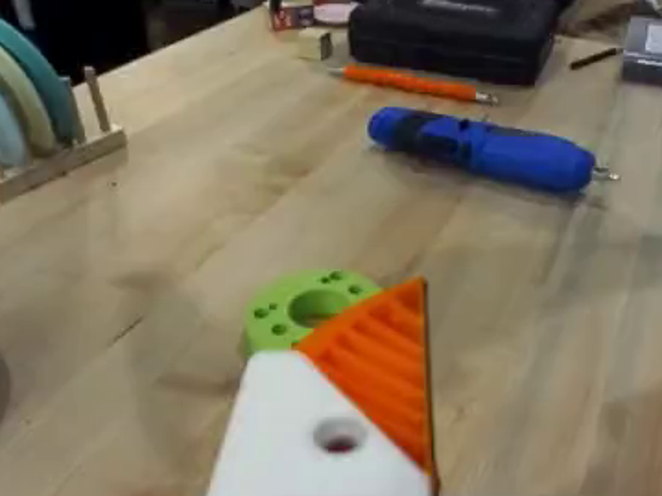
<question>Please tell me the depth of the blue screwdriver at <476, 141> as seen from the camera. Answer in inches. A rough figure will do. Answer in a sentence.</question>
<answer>The range from the camera to the blue screwdriver at <476, 141> is 22 inches.</answer>
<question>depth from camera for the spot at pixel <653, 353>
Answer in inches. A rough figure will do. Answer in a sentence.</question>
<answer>The spot at pixel <653, 353> has a depth from the camera of 15 inches.</answer>
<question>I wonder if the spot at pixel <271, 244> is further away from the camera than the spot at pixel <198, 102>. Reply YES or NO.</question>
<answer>NO</answer>
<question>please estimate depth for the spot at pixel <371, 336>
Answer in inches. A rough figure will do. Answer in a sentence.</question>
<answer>The range from the camera to the spot at pixel <371, 336> is 7 inches.</answer>
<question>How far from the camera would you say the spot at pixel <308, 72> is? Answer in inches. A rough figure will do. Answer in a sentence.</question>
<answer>From where the picture was taken, the spot at pixel <308, 72> is about 31 inches away.</answer>
